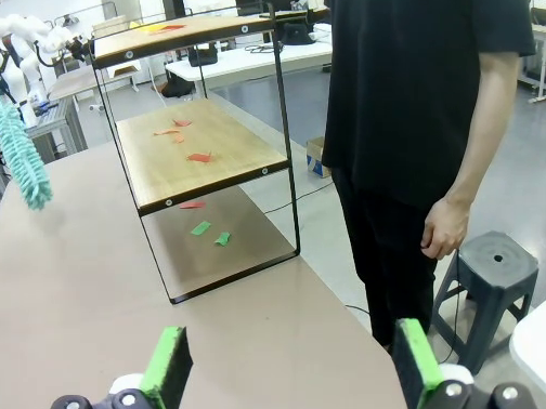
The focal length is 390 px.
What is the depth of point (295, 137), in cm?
322.5
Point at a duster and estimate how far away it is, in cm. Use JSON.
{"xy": [20, 157], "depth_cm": 69.2}
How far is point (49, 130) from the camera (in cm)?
207.3
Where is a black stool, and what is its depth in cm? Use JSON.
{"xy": [493, 269], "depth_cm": 104.1}
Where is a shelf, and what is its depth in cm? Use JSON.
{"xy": [195, 150], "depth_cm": 57.4}
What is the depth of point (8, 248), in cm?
71.6
